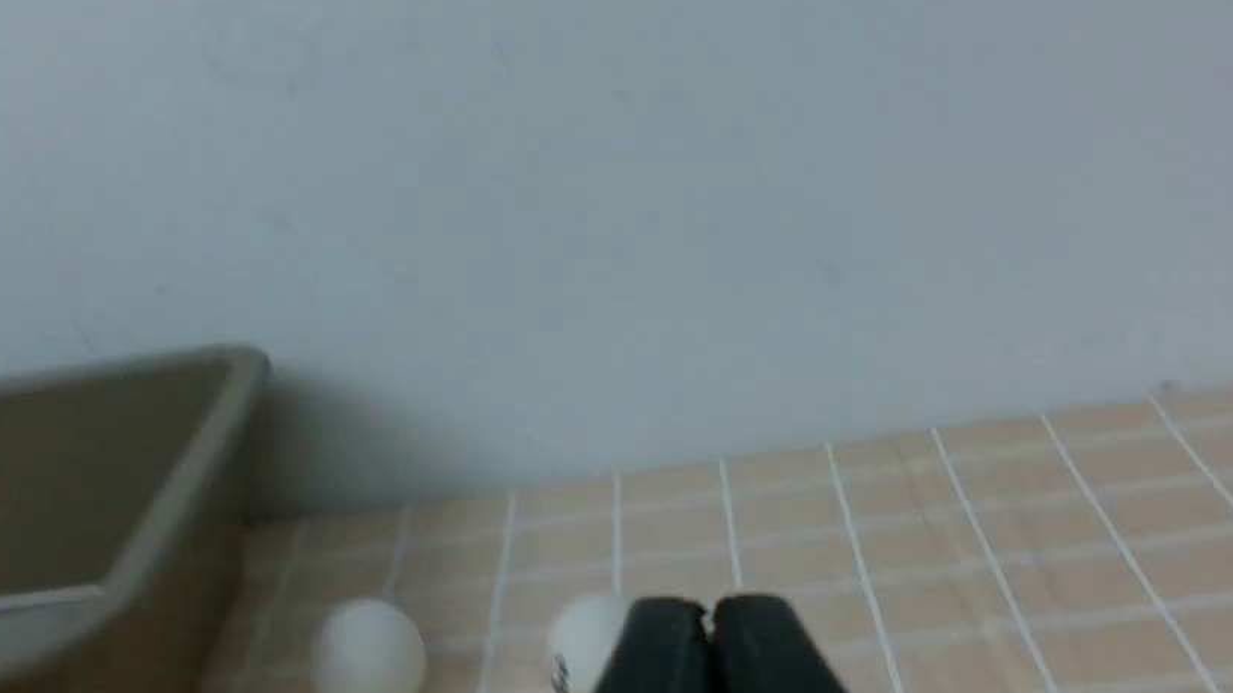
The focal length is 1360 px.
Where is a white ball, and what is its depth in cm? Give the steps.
Pixel: (371, 656)
Edge pixels: (310, 662), (425, 662)
Span in pixels = 425 - 310 = 115 px
Actual span ~ 3.8 cm
Distance from the camera = focal length * actual span / span in pixels = 1360 * 3.8 / 115 = 44.9 cm
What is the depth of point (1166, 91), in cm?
55.8
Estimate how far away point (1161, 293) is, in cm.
59.1
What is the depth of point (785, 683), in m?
0.10
